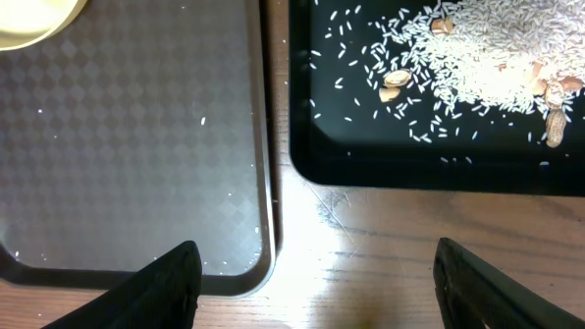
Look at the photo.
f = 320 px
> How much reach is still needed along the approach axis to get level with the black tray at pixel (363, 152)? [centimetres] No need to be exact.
16
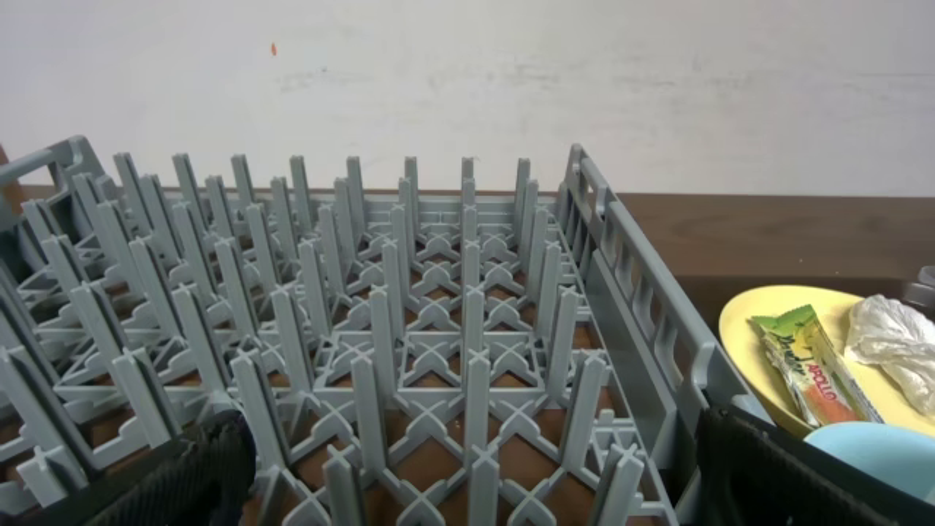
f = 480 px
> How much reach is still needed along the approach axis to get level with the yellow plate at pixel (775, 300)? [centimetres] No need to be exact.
27
